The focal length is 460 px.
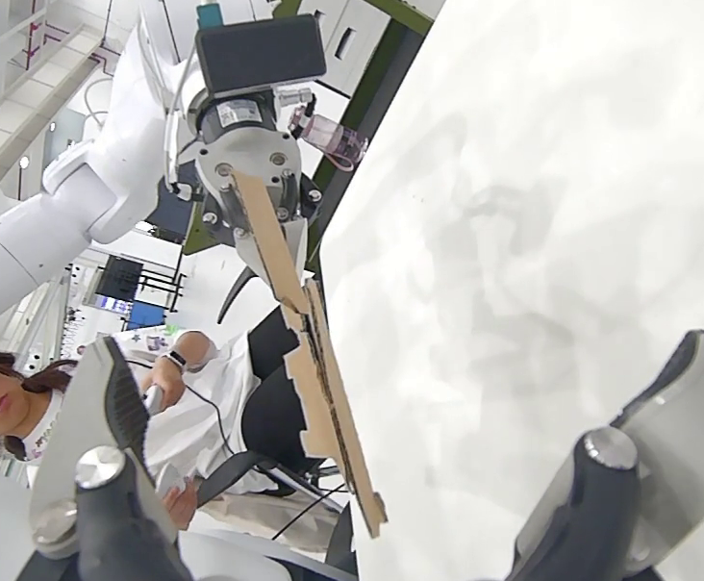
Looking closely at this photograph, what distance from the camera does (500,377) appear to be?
33.9 centimetres

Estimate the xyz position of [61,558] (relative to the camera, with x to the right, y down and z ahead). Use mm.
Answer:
(-49, 45, 75)

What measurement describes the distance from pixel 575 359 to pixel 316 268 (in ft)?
2.84

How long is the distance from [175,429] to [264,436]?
0.21 metres

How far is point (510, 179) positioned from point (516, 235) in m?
0.05

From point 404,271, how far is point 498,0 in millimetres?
291

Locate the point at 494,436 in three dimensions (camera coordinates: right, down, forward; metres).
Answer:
(0.104, 0.106, 0.328)

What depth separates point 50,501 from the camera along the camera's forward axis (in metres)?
0.08

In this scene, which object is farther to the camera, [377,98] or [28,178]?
[28,178]

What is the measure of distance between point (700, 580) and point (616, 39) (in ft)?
1.10

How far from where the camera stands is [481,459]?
1.099 ft

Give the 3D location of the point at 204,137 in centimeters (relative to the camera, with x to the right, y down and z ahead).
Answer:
(-11.0, -11.5, 34.6)

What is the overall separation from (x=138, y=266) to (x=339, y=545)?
4959 mm

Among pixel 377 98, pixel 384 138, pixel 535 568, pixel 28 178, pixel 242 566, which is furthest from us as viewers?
pixel 28 178

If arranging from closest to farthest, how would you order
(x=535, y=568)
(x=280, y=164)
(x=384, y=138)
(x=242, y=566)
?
(x=535, y=568) < (x=280, y=164) < (x=242, y=566) < (x=384, y=138)

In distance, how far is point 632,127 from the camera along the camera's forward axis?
0.28 m

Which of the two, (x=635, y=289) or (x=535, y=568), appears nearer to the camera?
(x=535, y=568)

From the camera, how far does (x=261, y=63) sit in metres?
0.25

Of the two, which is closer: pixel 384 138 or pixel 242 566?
pixel 242 566

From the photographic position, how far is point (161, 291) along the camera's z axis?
5.32 metres

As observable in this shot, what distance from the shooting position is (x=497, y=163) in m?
0.40

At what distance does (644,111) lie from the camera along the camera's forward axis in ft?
0.90

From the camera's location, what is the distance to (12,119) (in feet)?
18.61
